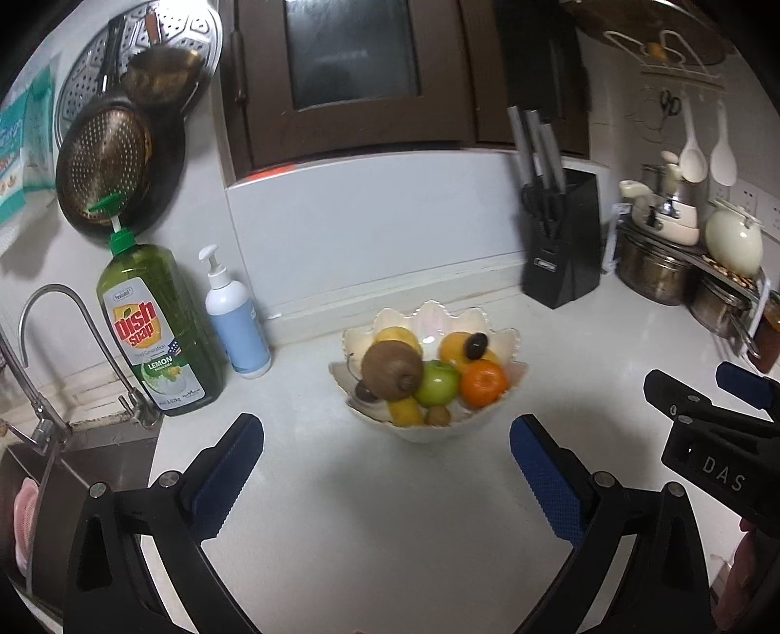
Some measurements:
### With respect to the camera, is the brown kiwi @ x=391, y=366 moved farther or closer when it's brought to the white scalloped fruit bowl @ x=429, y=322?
Farther

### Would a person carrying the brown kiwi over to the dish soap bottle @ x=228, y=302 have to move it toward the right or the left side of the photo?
Left

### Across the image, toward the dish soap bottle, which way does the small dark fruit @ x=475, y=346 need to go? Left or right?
Left

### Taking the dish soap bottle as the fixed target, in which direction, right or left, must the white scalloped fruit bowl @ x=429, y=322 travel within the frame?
Left

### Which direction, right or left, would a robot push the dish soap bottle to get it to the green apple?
Right

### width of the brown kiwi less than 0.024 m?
No

